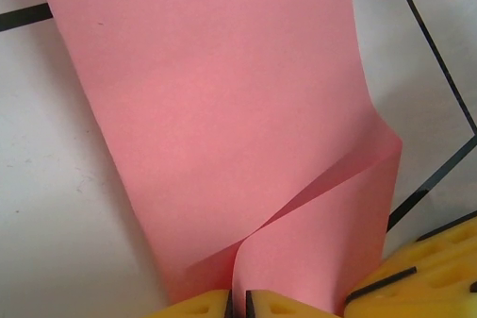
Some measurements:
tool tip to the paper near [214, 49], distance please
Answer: 0.069 m from the fingertips.
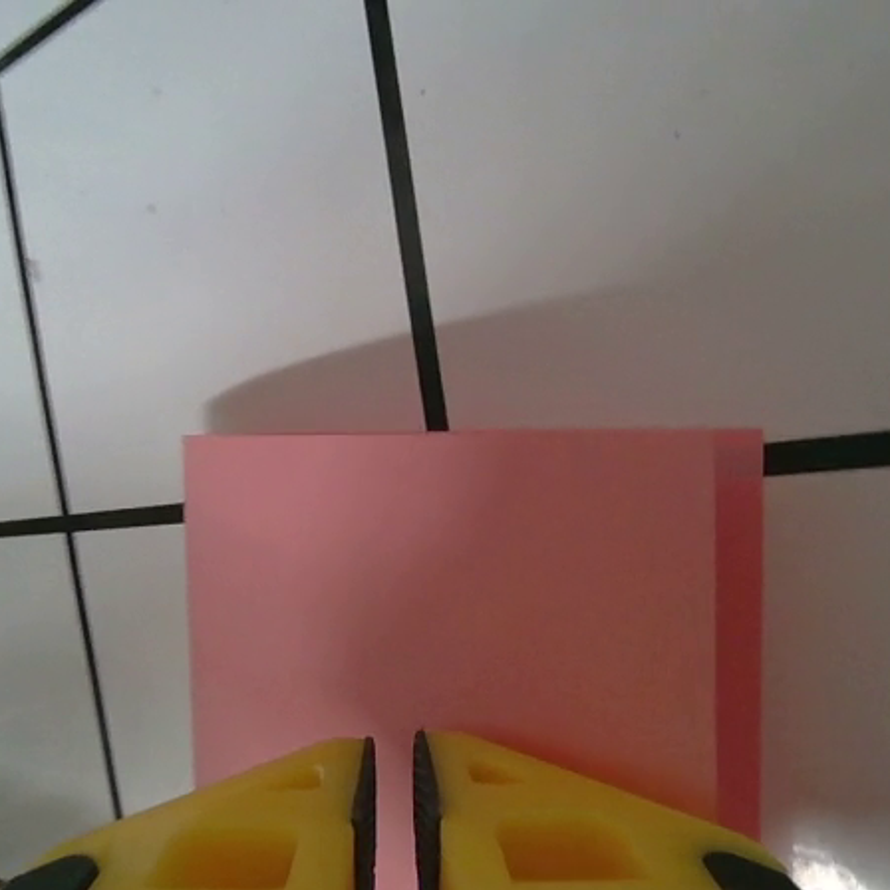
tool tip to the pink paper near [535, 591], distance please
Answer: 0.029 m from the fingertips.
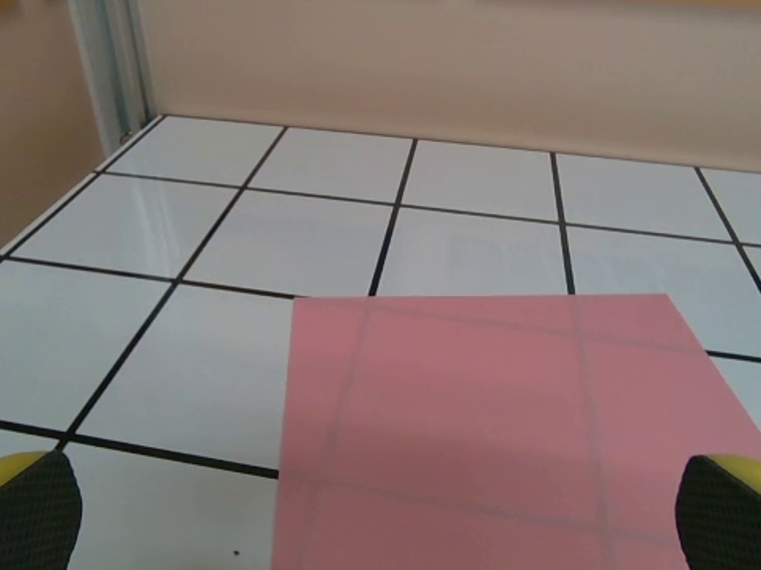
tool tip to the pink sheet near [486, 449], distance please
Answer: 0.155 m from the fingertips.
